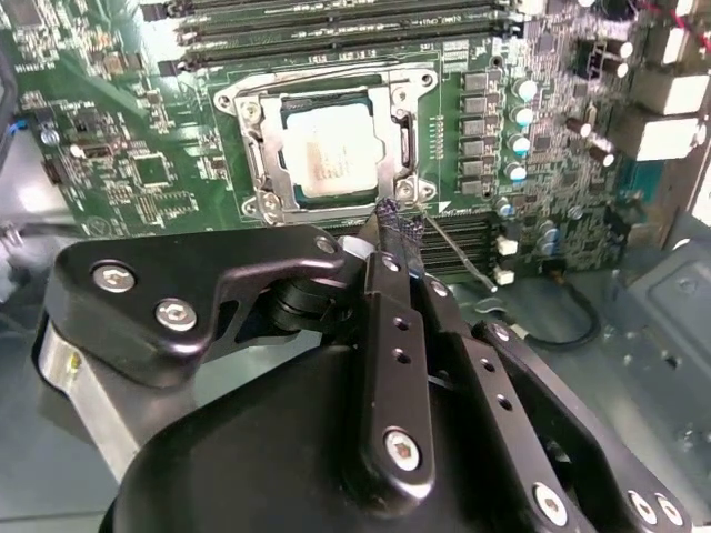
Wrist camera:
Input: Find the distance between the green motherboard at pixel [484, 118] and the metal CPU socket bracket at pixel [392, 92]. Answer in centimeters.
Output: 4.7 cm
